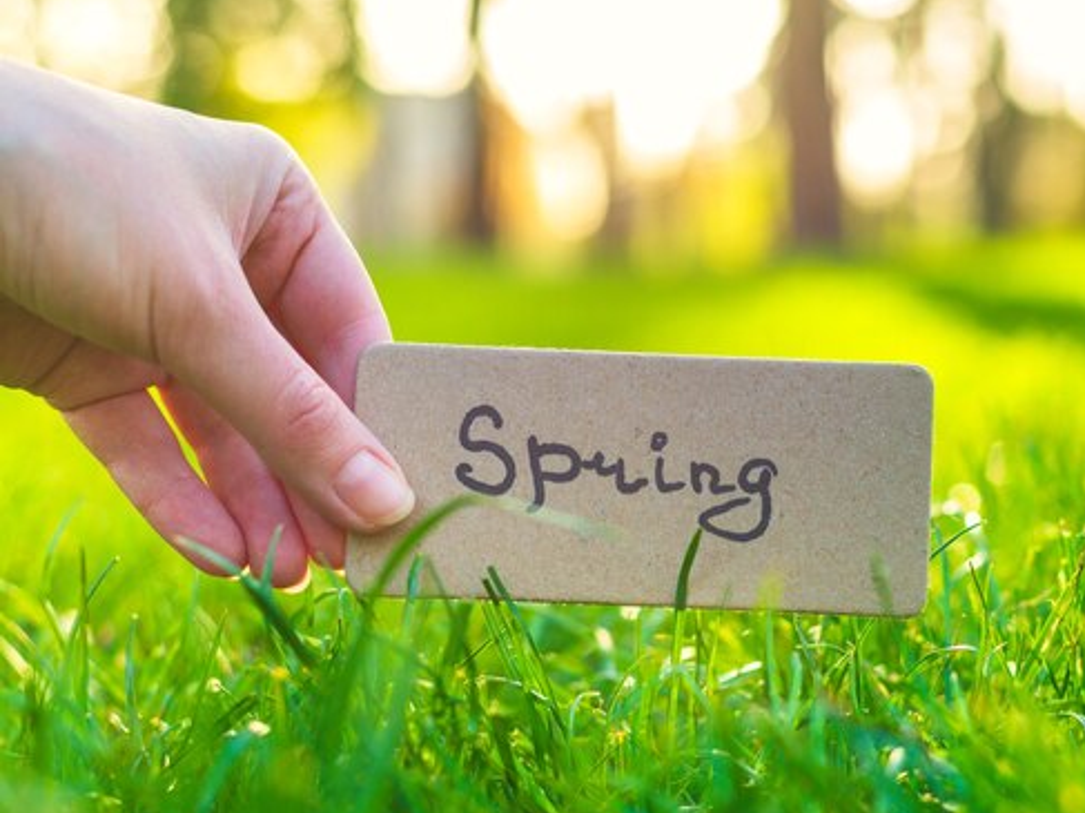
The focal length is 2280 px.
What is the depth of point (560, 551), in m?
0.46
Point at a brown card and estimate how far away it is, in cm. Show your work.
Position in the image: (656, 475)
Edge pixels: (384, 444), (927, 497)
Size in the image = sqrt((927 - 384)**2 + (497 - 444)**2) = 546 px
Actual size ~ 11.1 cm
Depth = focal length * actual size / size in the image = 2280 * 11.1 / 546 = 46.4 cm
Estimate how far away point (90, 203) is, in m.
0.44
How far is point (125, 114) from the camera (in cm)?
45.4
